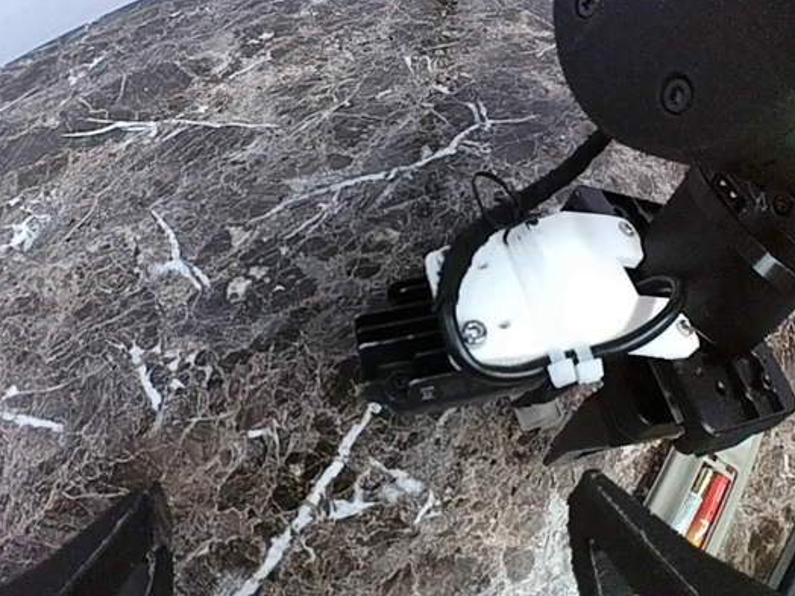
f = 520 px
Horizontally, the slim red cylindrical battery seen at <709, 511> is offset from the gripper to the right.
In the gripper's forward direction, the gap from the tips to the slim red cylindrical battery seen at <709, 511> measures 0.054 metres.
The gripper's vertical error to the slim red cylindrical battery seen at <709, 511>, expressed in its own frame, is 0.111 metres down.
